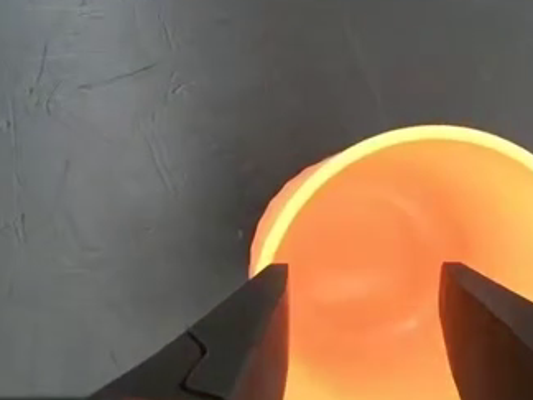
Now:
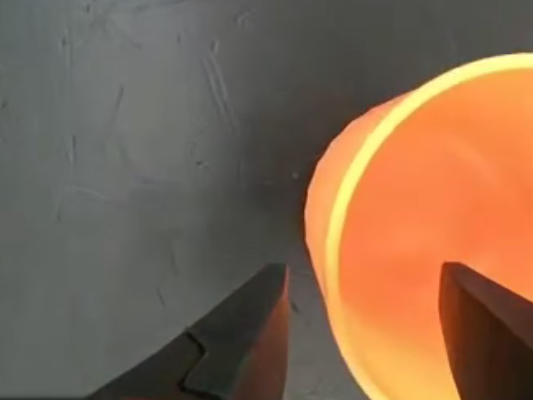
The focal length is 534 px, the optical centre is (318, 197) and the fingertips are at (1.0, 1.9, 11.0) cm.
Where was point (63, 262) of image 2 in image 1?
[16, 335]
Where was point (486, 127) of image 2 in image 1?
[409, 183]
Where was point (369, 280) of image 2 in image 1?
[312, 326]
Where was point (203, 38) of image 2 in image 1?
[143, 110]
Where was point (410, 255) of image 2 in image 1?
[353, 299]
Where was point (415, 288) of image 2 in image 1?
[357, 333]
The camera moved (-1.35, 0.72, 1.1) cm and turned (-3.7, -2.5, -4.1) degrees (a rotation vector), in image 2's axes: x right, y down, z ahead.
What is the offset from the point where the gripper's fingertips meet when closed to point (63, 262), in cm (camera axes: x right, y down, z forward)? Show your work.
In image 1: (16, 335)
Lens distortion: small
Without the rotation = (16, 335) rotated by (3.7, 2.5, 4.1) degrees = (42, 276)
Shift in x = 42 - 63 = -21 px
Pixels from centre = 42 - 318 = -276 px
Depth = (focal length × move right - pixels from centre × move ahead) / shift = (534 × (-1.35) - (-276) × 1.1) / (-21) = (-720.9 - (-303.6)) / (-21) = -417.3 / (-21) = 19.9 cm
Right of the camera = (x - centre x) × depth / focal length = (63 - 318) × 19.9 / 534 = -9.5 cm
Down from the camera = (y - centre y) × depth / focal length = (262 - 197) × 19.9 / 534 = 2.4 cm
Offset = (right, down, depth) - fingertips = (-9.5, 2.4, 19.9) - (1.0, 1.9, 11.0) = (-10.5, 0.5, 8.9) cm
Between the fingers? no
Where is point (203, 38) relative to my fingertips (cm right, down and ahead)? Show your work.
In image 1: (143, 110)
Lens distortion: small
Without the rotation = (143, 110) rotated by (3.7, 2.5, 4.1) degrees = (174, 64)
Shift in x = 174 - 203 = -29 px
Pixels from centre = 174 - 318 = -144 px
Depth = (focal length × move right - pixels from centre × move ahead) / shift = (534 × (-1.35) - (-144) × 1.1) / (-29) = (-720.9 - (-158.4)) / (-29) = -562.5 / (-29) = 19.4 cm
Right of the camera = (x - centre x) × depth / focal length = (203 - 318) × 19.4 / 534 = -4.2 cm
Down from the camera = (y - centre y) × depth / focal length = (38 - 197) × 19.4 / 534 = -5.8 cm
Offset = (right, down, depth) - fingertips = (-4.2, -5.8, 19.4) - (1.0, 1.9, 11.0) = (-5.2, -7.7, 8.4) cm
Between the fingers? no
